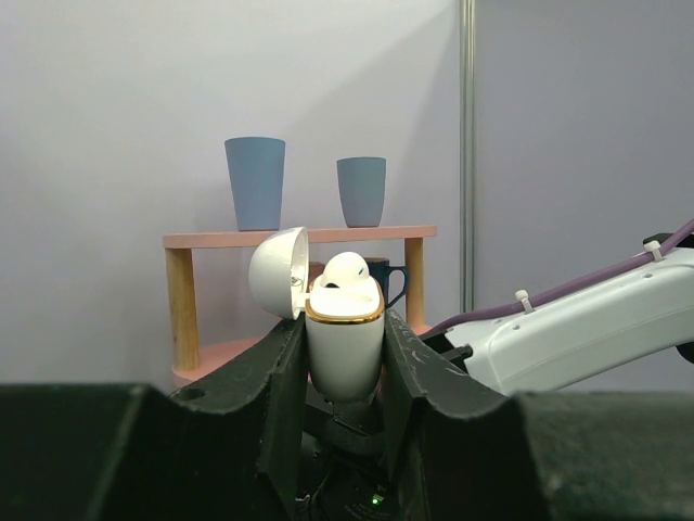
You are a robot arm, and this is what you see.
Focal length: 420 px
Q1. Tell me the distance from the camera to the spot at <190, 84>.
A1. 67.6 cm

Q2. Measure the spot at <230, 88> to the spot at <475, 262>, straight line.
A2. 70.7 cm

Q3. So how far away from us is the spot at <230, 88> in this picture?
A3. 71.5 cm

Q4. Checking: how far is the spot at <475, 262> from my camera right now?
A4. 108.5 cm

